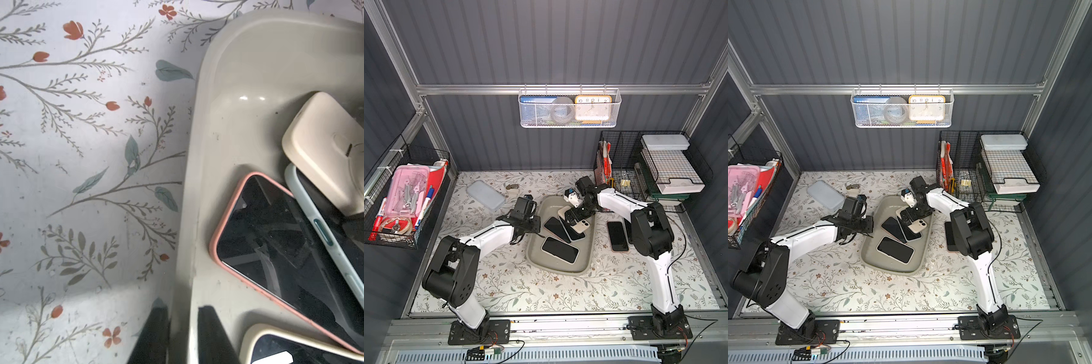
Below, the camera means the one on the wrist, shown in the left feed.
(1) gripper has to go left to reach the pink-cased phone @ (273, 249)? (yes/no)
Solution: No.
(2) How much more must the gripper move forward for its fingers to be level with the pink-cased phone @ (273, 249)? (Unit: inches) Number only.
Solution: 2.4
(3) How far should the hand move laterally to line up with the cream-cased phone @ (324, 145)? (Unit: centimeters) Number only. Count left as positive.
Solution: -10.5
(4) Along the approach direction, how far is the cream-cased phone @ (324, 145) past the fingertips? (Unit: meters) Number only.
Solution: 0.094
